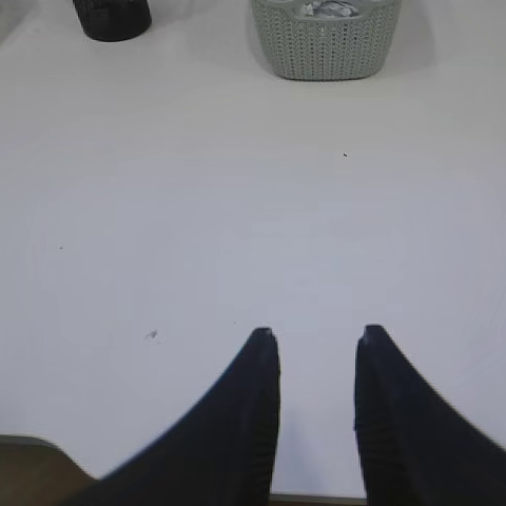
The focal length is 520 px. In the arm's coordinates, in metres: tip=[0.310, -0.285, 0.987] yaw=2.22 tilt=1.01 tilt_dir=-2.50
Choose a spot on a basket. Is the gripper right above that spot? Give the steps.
Basket: pixel (305, 47)
Where the gripper would land: (307, 482)
Offset right in the image ≈ 0.000 m
Offset up in the image ≈ 0.387 m
Image right, in the arm's axes = (cos(yaw), sin(yaw)) = (cos(2.22), sin(2.22)) = (-0.605, 0.797)
Image up, in the arm's axes = (-sin(yaw), cos(yaw)) = (-0.797, -0.605)
Move = offset right × image right + offset up × image up = 0.000 × (-0.605, 0.797) + 0.387 × (-0.797, -0.605) = (-0.308, -0.234) m
Target = tip + move = (0.310, -0.285) + (-0.308, -0.234) = (0.002, -0.519) m
Distance to move = √((-0.308)² + (-0.234)²) = 0.387 m
Lined up (within 0.02 m)? 0.387 ≥ 0.02, so no
